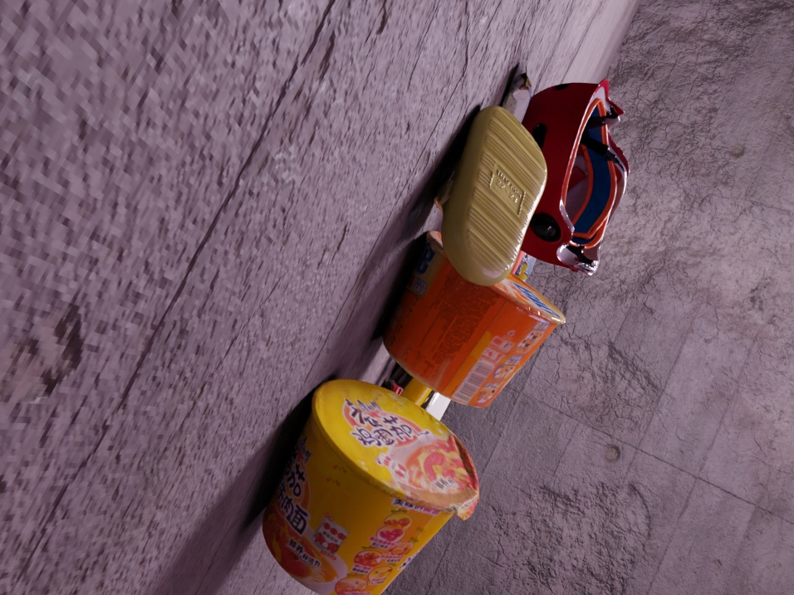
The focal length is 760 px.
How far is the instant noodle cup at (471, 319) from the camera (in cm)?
71.0
